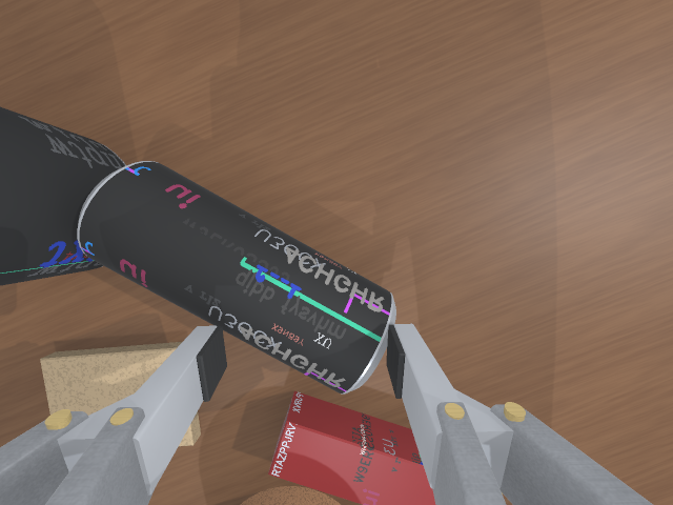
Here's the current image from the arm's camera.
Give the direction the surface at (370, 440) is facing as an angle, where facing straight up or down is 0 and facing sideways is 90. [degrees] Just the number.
90
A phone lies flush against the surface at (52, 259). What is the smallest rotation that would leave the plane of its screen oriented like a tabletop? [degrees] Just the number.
90
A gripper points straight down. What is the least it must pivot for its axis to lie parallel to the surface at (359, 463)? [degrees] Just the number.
90
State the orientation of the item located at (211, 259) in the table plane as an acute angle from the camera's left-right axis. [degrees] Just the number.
29
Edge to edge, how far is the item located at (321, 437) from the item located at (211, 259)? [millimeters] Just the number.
26
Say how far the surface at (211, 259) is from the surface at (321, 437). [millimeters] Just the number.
104
